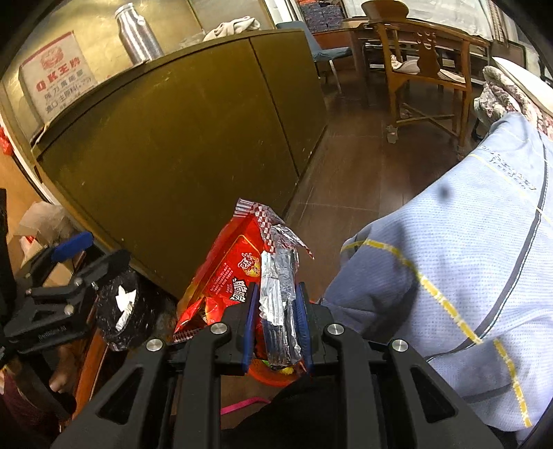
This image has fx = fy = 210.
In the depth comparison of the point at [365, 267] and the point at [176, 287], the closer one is the point at [365, 267].
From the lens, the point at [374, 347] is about 6.8 cm away.
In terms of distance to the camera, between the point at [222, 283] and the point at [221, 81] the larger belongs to the point at [221, 81].
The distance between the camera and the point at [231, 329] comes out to 7.4 cm.
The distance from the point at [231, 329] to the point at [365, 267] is 12.1 cm.
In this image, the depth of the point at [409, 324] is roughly 11.2 cm.
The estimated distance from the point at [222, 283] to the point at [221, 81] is 48.7 cm.
